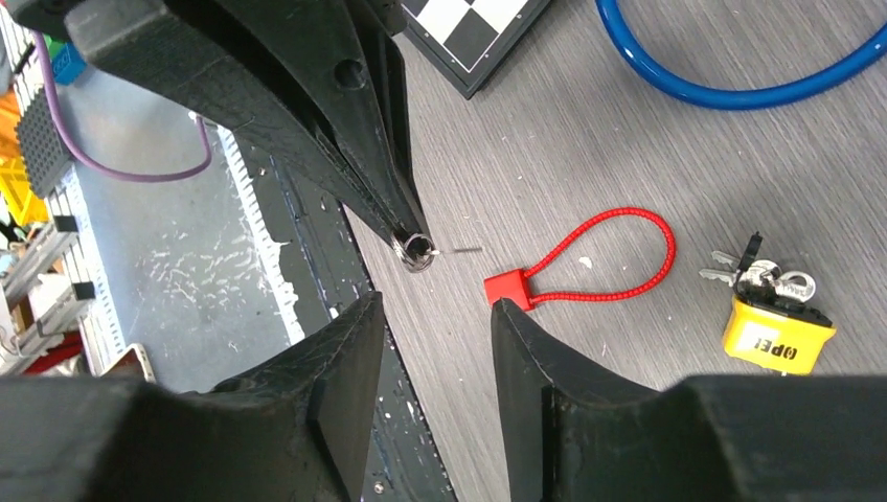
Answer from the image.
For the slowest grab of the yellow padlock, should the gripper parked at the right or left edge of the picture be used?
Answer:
left
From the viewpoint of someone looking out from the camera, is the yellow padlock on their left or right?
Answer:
right
